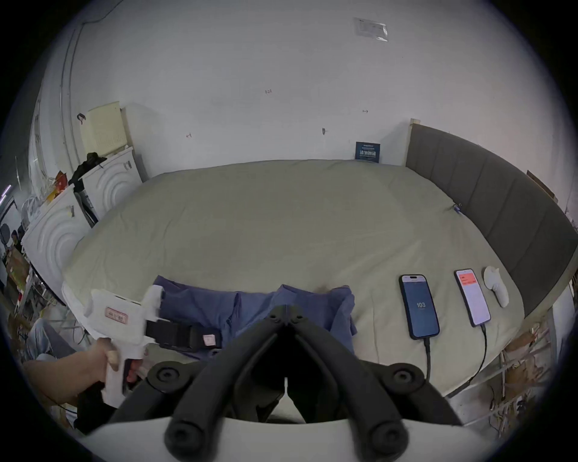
How far from the camera would you say the spot at pixel <383, 137> is, in millimetres? Answer: 941 mm
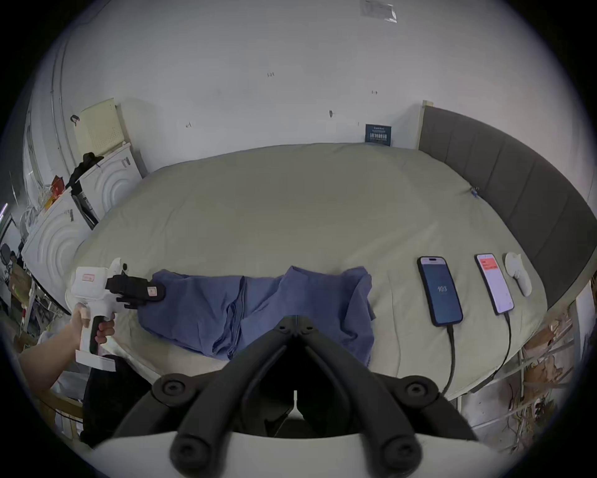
How far from the camera would you say the spot at pixel <293, 218> is, in millimetres? Answer: 436 mm
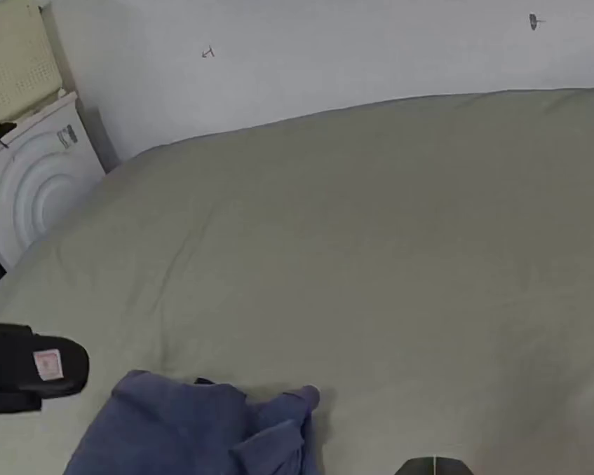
How far from the camera would you say the spot at pixel <570, 401> is, in millimetres? Answer: 231 mm
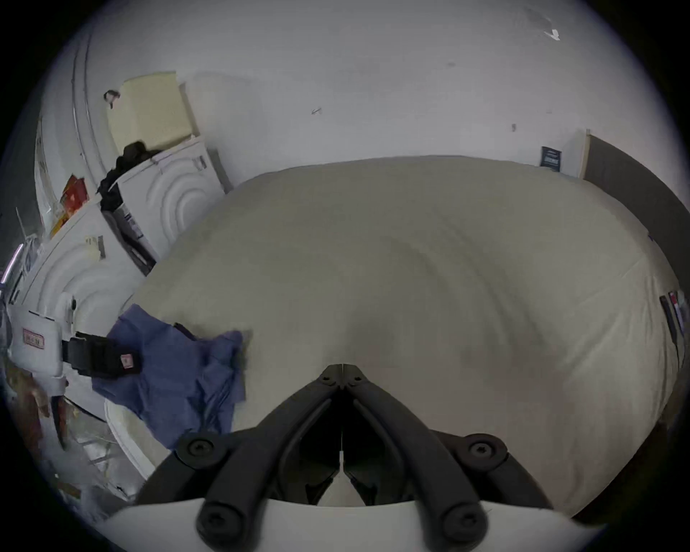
How far from the camera would you say the spot at pixel <242, 273> is, in millimetres? Answer: 341 mm
